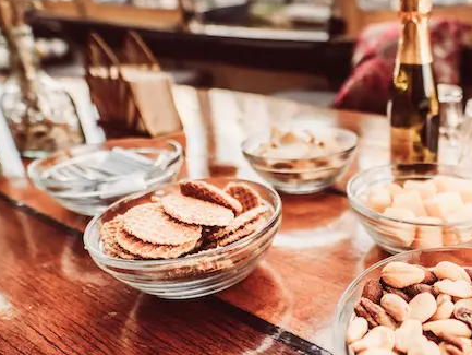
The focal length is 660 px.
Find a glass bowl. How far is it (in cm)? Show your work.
Position in the image: (192, 265)
Opposite edges: (96, 263), (270, 244)
Size in the image = √((270 - 96)² + (263 - 244)²) = 175 px
Actual size ≈ 12.5 cm
Depth = focal length × actual size / size in the image = 660 × 12.5 / 175 = 47.1 cm
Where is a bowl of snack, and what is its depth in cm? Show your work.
Position in the image: (185, 237)
Opposite edges: (89, 252), (279, 220)
Size in the image = √((279 - 89)² + (252 - 220)²) = 193 px
Actual size ≈ 14.2 cm
Depth = focal length × actual size / size in the image = 660 × 14.2 / 193 = 48.6 cm
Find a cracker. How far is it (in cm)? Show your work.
Position in the image: (153, 248)
Opposite edges: (118, 243), (195, 248)
Size in the image = √((195 - 118)² + (248 - 243)²) = 77 px
Actual size ≈ 5.5 cm
Depth = focal length × actual size / size in the image = 660 × 5.5 / 77 = 47.1 cm
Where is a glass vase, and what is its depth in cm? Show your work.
Position in the image: (36, 102)
Opposite edges: (10, 31), (53, 151)
Size in the image = √((53 - 10)² + (151 - 31)²) = 127 px
Actual size ≈ 16.1 cm
Depth = focal length × actual size / size in the image = 660 × 16.1 / 127 = 83.7 cm
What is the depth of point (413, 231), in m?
0.489
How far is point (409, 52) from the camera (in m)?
0.603
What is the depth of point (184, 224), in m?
0.490
